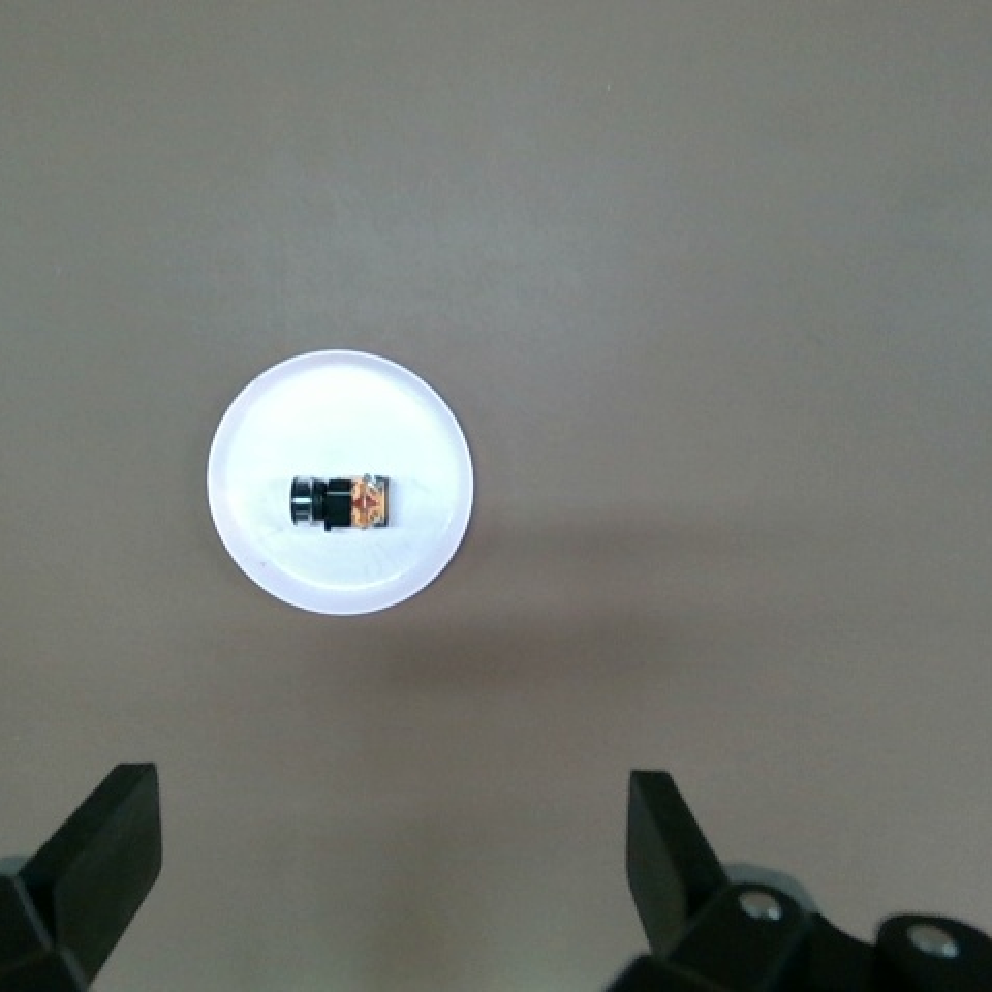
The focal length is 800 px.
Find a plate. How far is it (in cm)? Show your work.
Pixel: (327, 414)
Opposite edges: (246, 388), (434, 576)
Size in the image = √((434 − 246)² + (576 − 388)²) = 266 px
Real size ≈ 18.6 cm
Depth = focal length × real size ÷ size in the image = 800 × 18.6 ÷ 266 = 55.9 cm
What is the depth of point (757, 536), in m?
0.576
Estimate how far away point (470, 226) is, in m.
0.552
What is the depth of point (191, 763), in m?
0.604
